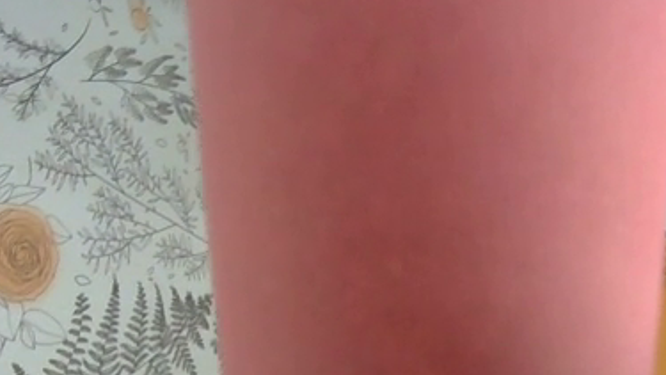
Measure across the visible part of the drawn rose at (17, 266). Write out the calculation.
Real size ≈ 3.8 cm
Opposite edges: (17, 208), (17, 301)
Size in the image = 301 − 208 = 93 px
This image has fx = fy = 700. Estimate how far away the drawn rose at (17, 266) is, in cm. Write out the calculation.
Depth = focal length × real size / size in the image = 700 × 3.8 / 93 = 28.6 cm
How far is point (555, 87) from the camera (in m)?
0.042
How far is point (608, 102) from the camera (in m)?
0.044
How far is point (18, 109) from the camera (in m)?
0.285
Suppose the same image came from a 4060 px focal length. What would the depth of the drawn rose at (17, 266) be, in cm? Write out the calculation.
Depth = focal length × real size / size in the image = 4060 × 3.8 / 93 = 165.9 cm
